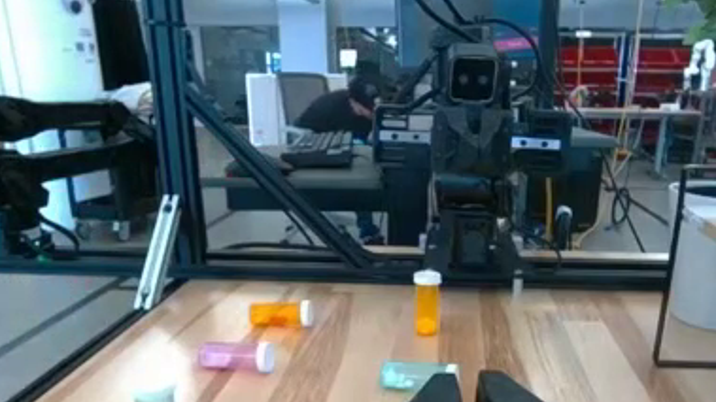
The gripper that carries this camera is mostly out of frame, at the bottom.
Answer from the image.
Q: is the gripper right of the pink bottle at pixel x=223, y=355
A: yep
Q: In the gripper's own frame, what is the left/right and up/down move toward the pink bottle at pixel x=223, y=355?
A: 16.5 cm left / 17.0 cm down
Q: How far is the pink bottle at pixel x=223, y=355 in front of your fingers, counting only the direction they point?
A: 36.0 cm
